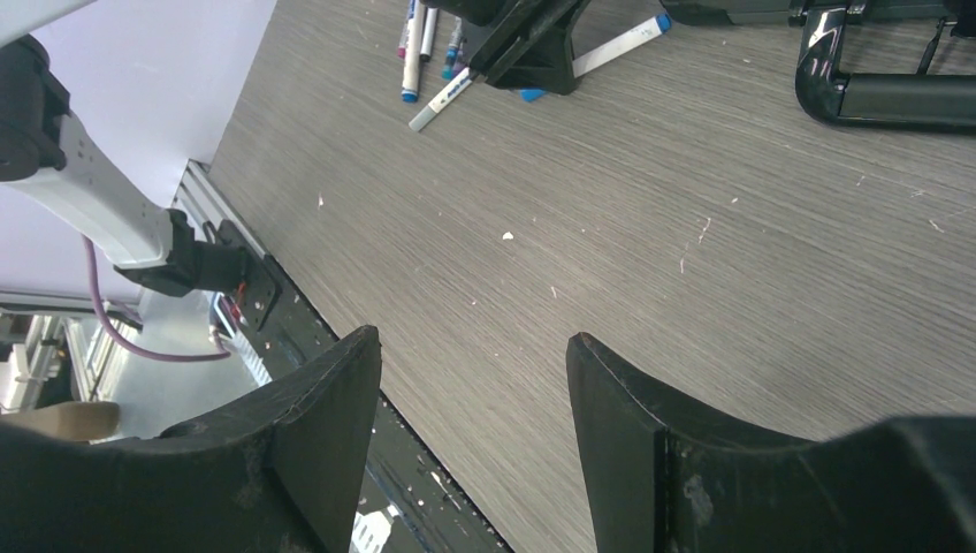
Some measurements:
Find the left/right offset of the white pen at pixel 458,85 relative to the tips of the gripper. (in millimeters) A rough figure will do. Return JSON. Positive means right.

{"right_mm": -18}

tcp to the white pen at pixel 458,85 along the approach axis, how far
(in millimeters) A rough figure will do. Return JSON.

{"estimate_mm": 354}

